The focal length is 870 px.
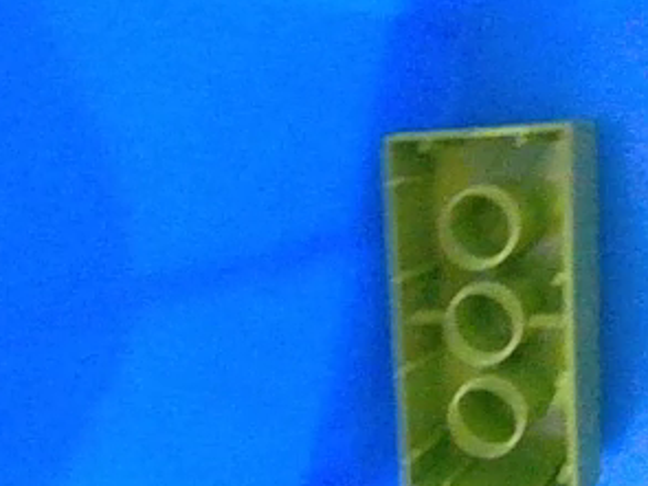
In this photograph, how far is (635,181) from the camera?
0.478ft

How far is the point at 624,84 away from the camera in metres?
0.145

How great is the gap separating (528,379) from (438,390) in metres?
0.017

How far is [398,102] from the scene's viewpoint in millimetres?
150

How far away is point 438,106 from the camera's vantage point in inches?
6.18

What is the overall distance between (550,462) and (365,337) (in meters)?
0.039

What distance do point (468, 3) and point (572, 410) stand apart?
7.4cm

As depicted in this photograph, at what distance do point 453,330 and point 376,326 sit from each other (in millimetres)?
18

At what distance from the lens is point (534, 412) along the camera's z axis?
141mm

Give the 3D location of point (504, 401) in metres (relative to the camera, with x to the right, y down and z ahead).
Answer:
(0.032, 0.028, 0.149)

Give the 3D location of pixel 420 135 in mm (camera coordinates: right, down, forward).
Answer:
(16, -17, 142)

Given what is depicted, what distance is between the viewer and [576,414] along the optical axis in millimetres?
134

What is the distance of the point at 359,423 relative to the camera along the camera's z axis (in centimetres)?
15.7

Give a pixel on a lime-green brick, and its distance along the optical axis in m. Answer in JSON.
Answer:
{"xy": [488, 315], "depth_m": 0.145}

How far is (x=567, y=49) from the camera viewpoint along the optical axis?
0.490 ft
